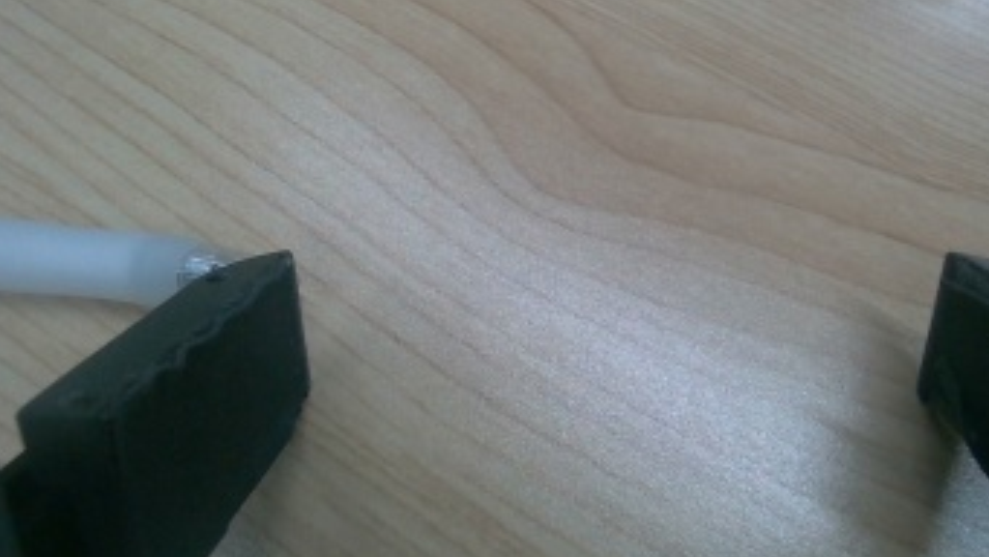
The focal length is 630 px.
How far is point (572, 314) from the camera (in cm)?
10.2
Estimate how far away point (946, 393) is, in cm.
8.0
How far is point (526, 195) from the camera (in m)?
0.112
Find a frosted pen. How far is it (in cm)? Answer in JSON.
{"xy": [15, 256], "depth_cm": 9.7}
